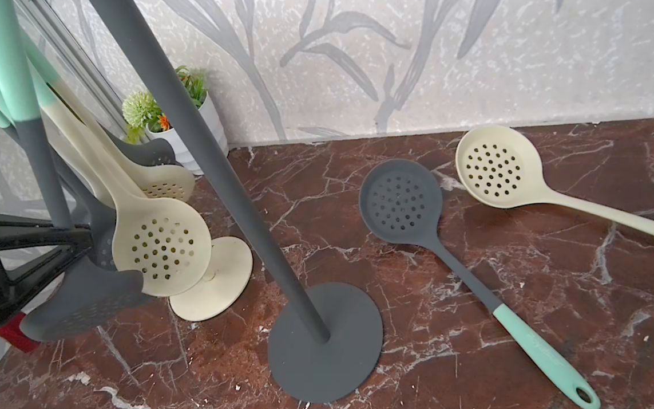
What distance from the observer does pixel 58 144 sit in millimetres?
374

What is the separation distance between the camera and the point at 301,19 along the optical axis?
601 millimetres

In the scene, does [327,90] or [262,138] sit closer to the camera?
[327,90]

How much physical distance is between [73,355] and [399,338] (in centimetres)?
49.7

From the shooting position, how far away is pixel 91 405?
48.2 centimetres

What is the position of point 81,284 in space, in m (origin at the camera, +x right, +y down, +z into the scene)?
(-0.196, 0.060, 0.290)

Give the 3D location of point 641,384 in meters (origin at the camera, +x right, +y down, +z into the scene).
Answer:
(0.257, 0.139, 0.327)

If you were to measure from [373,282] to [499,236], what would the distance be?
153 millimetres

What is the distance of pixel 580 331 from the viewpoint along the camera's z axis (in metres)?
0.367

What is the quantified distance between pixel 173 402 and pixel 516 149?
20.34 inches

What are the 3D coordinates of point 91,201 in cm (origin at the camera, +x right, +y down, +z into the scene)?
(-25.7, -0.2, 40.3)

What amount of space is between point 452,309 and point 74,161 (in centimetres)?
42.5

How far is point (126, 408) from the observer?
463 mm

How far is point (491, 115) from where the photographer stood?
1.978 feet

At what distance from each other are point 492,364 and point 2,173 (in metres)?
0.848

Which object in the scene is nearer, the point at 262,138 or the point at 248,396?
the point at 248,396

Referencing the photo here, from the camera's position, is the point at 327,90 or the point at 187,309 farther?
the point at 327,90

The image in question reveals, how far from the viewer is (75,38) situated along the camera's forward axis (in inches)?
30.25

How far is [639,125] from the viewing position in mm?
498

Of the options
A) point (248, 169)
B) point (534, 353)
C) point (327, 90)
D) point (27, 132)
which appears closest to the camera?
point (27, 132)

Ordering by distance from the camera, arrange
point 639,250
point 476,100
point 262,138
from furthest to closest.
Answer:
point 262,138 > point 476,100 > point 639,250

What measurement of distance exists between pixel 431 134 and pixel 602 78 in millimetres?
212

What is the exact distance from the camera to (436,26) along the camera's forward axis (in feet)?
1.793
